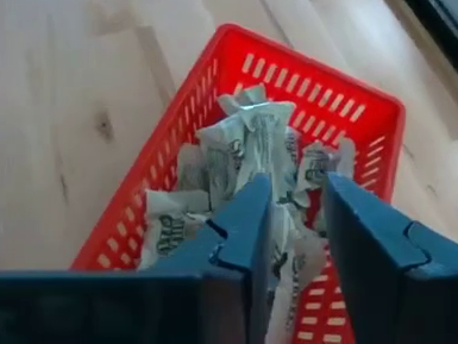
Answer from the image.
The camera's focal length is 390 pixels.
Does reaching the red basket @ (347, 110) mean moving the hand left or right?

Right.

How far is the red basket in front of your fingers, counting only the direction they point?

About 12.1 centimeters.

